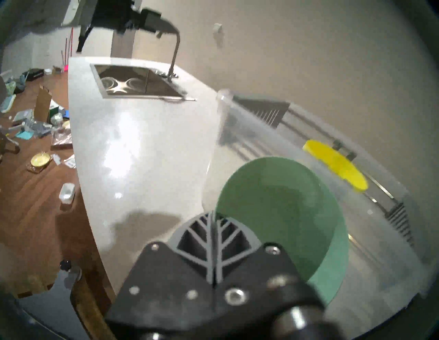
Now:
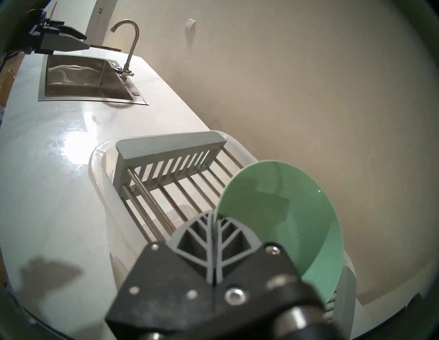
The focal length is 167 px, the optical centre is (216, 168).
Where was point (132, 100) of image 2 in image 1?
[183, 97]
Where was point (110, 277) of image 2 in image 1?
hidden
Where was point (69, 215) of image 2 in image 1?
[160, 178]
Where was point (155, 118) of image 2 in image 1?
[205, 110]
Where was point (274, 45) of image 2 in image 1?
[302, 33]
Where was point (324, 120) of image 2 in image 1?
[361, 95]
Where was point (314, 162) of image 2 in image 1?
[358, 136]
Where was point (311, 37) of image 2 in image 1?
[333, 22]
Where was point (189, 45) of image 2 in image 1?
[219, 47]
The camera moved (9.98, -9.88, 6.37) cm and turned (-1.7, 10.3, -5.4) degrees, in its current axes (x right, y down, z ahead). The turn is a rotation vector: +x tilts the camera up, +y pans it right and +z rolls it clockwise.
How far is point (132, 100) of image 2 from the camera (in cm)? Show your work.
In image 1: (183, 97)
Lens distortion: too large to triangulate
Depth by eye ≈ 70.8 cm
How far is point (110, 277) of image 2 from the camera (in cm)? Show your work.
In image 1: hidden, so can't triangulate
Depth by eye ≈ 26.4 cm
